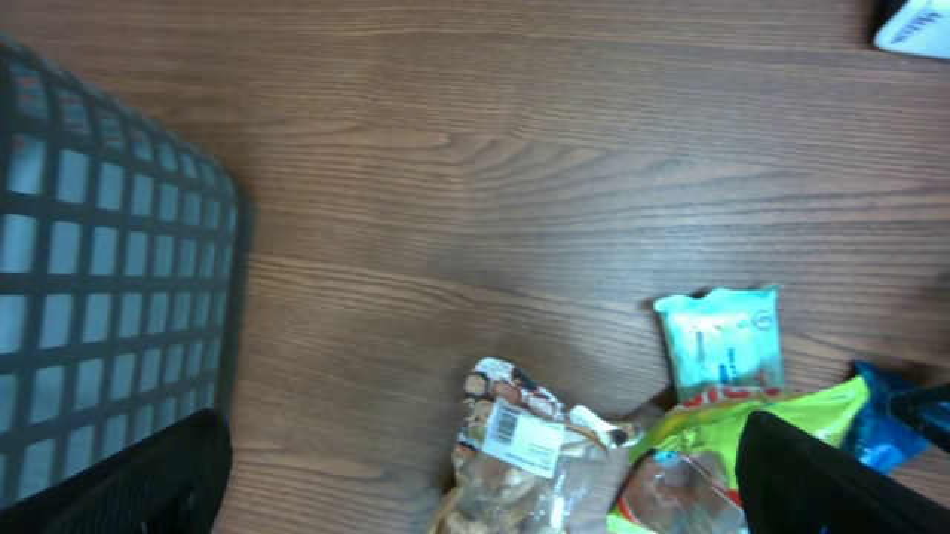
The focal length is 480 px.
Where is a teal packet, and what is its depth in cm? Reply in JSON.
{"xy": [720, 325], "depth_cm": 33.1}
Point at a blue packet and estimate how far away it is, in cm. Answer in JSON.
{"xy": [882, 442], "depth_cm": 31.0}
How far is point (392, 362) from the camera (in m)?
0.400
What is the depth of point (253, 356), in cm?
41.8
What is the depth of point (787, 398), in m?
0.272
